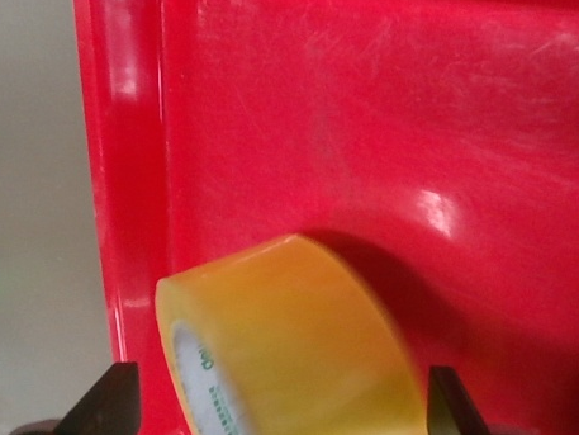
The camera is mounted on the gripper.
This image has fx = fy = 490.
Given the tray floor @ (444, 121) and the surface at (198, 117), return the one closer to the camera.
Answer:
The tray floor @ (444, 121)
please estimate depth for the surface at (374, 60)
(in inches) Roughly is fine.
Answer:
6 inches
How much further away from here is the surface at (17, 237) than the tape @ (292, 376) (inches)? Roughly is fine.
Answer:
11 inches
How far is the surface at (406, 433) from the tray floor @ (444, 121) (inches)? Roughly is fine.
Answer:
4 inches
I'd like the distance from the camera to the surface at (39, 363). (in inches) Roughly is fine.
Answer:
19 inches
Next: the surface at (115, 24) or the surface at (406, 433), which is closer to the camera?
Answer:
The surface at (406, 433)
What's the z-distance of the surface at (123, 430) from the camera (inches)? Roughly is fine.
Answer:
6 inches
